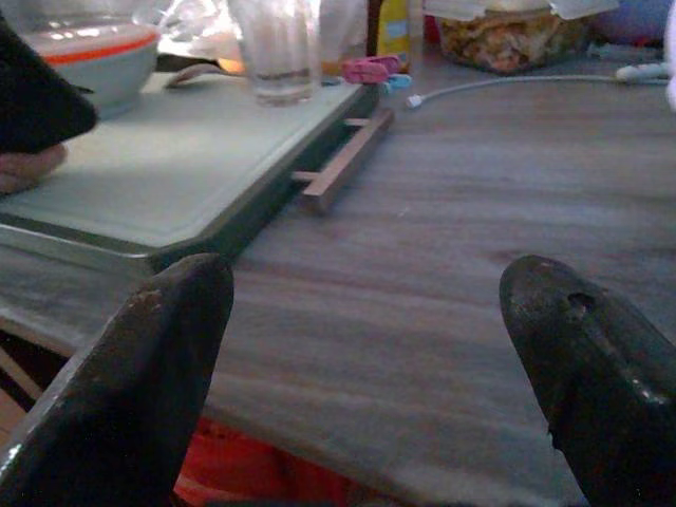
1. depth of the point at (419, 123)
Roughly 13.7 in.
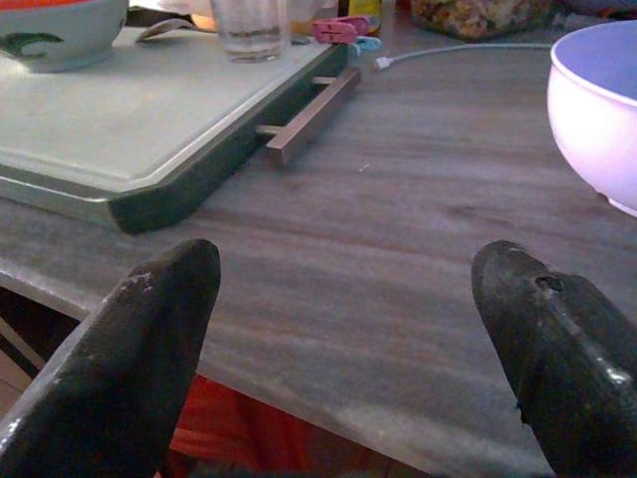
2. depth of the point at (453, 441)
Roughly 4.7 in.
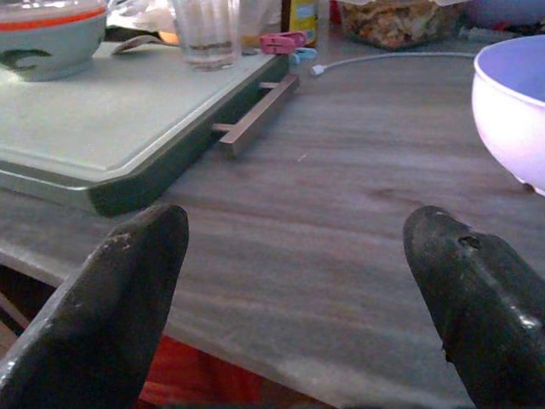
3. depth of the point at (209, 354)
Roughly 5.6 in.
